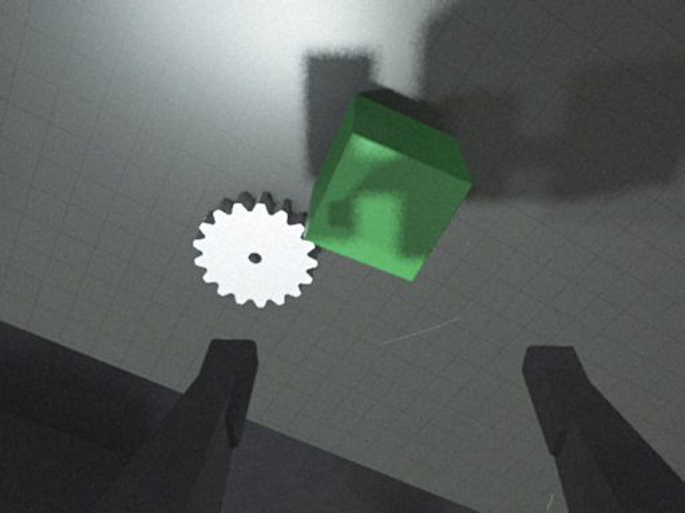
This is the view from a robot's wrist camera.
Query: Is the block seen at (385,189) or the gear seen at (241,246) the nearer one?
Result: The block.
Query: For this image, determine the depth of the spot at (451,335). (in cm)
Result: Approximately 25.9 centimeters.
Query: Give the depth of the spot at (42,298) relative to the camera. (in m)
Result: Approximately 0.256 meters.
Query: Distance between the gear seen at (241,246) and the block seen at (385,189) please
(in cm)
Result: Approximately 7.7 centimeters.
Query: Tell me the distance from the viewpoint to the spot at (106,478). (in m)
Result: Approximately 1.522 meters.
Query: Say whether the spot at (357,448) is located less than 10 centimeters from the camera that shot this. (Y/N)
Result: N.
